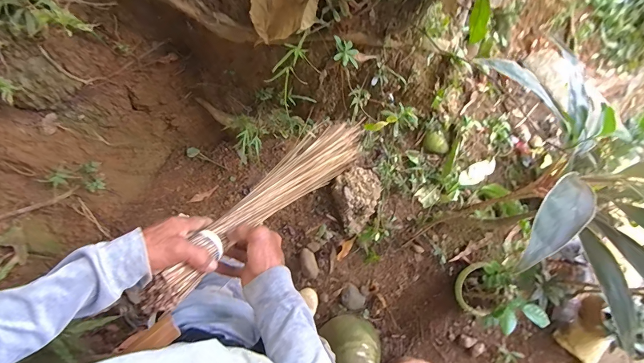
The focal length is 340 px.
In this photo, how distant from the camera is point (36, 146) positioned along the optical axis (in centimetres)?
90.3

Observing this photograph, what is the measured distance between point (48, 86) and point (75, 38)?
134mm

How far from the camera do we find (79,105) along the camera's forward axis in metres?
0.930

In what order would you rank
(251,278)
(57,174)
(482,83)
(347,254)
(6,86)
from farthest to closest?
(482,83) > (347,254) > (57,174) > (6,86) > (251,278)

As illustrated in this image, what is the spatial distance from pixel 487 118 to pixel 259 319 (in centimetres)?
136.4

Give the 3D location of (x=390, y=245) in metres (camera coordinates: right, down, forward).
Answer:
(0.263, 0.242, 1.291)

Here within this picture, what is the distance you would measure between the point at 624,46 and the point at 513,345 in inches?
78.59

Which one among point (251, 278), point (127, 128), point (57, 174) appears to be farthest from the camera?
point (127, 128)

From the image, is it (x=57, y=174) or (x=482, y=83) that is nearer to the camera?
(x=57, y=174)

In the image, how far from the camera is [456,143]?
1.366 meters

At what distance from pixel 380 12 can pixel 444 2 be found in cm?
20.4

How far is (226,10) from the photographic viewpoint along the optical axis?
0.799 m

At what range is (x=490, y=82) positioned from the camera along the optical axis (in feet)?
4.877

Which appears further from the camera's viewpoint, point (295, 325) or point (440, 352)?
point (440, 352)

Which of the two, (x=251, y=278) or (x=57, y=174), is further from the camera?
(x=57, y=174)

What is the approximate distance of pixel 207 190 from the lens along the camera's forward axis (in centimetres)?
125.3

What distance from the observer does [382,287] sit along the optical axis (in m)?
1.277

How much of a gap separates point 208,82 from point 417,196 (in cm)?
84.7

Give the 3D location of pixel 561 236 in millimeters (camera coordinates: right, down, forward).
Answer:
(270, 62, 377)

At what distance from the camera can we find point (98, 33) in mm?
861

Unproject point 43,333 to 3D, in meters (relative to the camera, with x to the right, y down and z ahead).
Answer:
(-0.296, 0.162, 0.370)

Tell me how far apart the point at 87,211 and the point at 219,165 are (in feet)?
1.409

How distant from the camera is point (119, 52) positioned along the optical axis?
3.001 ft
